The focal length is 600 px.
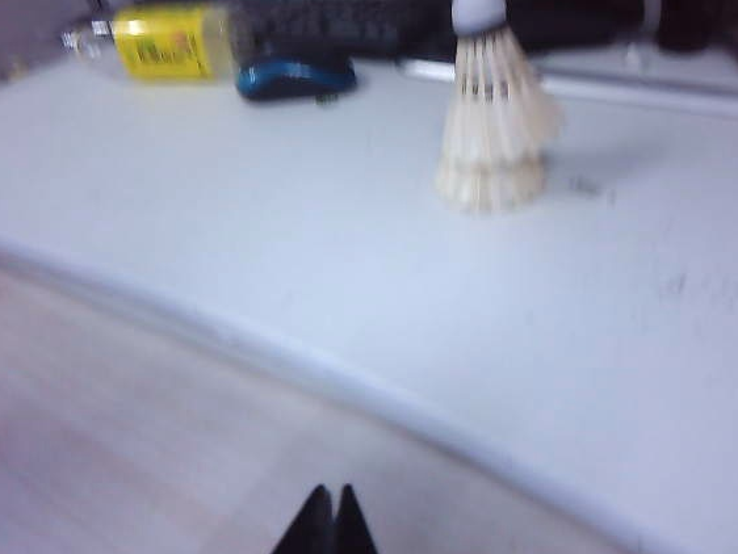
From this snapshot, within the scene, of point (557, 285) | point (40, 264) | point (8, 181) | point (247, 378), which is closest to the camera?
point (557, 285)

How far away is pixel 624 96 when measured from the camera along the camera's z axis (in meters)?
0.410

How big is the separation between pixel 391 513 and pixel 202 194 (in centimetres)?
22.6

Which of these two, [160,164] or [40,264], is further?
[160,164]

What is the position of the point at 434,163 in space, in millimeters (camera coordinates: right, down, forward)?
(41, -72, 373)

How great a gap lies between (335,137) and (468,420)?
0.860 ft

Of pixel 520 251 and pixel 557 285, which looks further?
pixel 520 251

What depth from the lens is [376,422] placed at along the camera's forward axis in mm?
291

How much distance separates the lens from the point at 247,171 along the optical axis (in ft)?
1.297

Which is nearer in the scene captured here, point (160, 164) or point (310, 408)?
point (310, 408)

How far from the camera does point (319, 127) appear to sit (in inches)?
17.24

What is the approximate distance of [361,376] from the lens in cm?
24.2

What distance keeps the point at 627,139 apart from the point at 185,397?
0.988 ft

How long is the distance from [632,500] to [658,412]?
1.48 inches

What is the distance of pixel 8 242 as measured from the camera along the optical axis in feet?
1.192

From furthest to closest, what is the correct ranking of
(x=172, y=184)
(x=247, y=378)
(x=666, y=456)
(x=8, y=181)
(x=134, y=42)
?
1. (x=134, y=42)
2. (x=8, y=181)
3. (x=172, y=184)
4. (x=247, y=378)
5. (x=666, y=456)

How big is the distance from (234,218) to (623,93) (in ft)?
0.917

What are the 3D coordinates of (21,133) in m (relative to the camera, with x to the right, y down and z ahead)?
(-0.281, -0.117, 0.494)

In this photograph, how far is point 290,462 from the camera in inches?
11.06

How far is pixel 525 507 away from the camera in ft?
0.809

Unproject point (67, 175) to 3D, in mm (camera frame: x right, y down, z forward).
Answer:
(-207, -70, 421)

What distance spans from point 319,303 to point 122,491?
12.3cm

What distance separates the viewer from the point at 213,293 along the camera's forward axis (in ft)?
0.974
